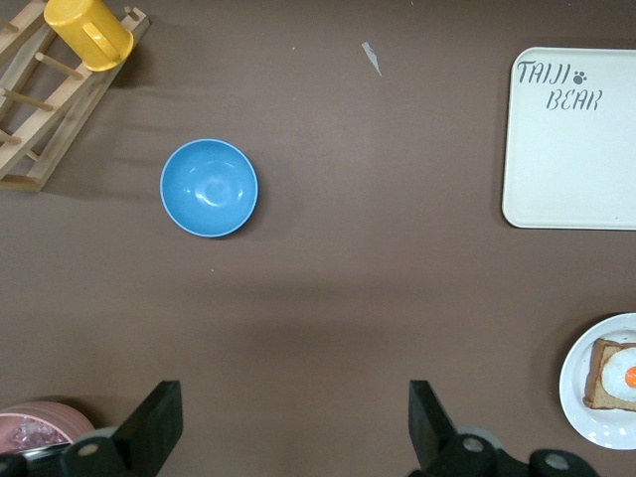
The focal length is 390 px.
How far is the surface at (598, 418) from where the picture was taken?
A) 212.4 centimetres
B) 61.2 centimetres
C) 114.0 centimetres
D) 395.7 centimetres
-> B
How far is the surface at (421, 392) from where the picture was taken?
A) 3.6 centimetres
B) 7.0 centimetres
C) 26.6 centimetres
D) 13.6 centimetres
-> D
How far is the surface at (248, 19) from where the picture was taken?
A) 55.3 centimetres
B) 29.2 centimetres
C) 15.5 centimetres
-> A
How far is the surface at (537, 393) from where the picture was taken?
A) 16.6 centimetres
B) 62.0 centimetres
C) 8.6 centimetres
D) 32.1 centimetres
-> B
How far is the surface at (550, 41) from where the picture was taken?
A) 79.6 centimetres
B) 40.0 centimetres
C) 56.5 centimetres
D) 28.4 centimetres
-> C
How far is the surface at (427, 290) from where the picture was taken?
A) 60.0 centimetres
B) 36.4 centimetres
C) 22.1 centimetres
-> A
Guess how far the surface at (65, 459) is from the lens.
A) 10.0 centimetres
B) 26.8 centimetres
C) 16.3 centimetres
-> A
